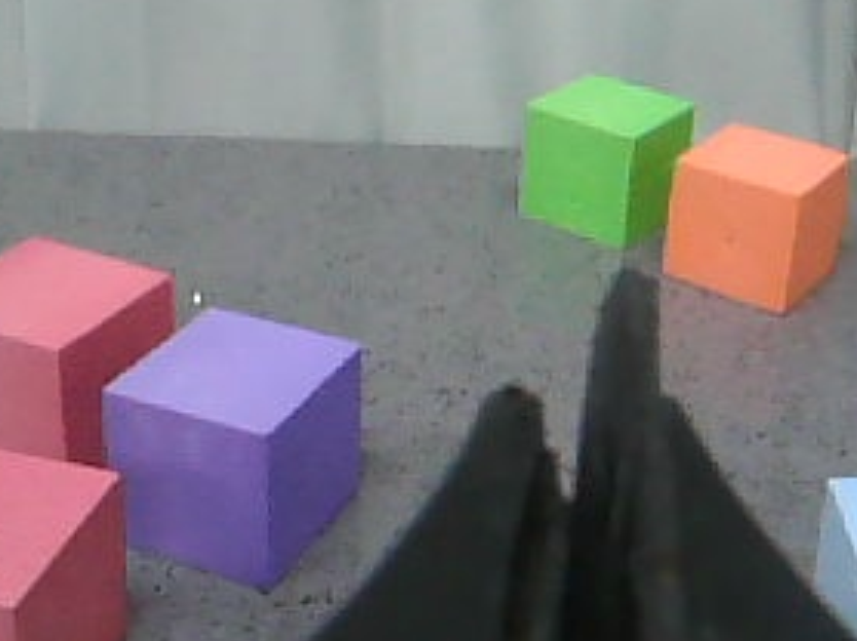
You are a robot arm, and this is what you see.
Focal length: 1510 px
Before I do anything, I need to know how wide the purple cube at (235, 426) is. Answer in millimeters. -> Approximately 91 millimeters.
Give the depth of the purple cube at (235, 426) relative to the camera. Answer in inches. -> Around 18.3 inches.
